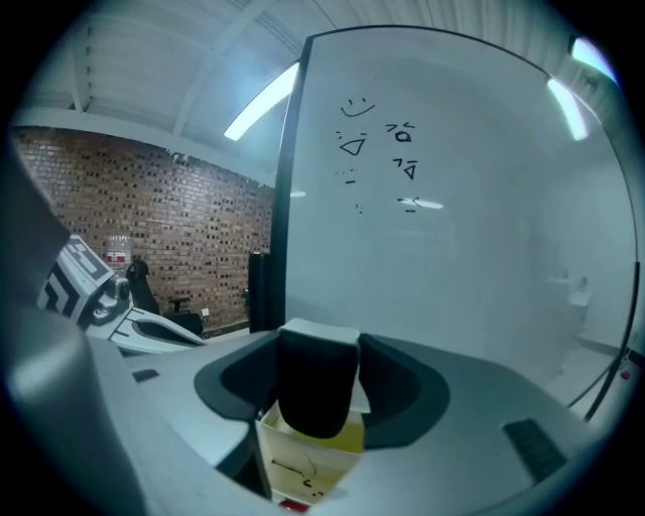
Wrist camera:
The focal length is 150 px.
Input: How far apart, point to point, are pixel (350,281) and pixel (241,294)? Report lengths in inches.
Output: 99 in
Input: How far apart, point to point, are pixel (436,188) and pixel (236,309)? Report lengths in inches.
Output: 104 in
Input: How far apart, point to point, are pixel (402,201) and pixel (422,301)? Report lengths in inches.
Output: 4 in
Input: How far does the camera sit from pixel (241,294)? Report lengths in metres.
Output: 2.21 m
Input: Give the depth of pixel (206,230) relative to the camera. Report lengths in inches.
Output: 70 in
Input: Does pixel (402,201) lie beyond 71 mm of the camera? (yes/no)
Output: Yes
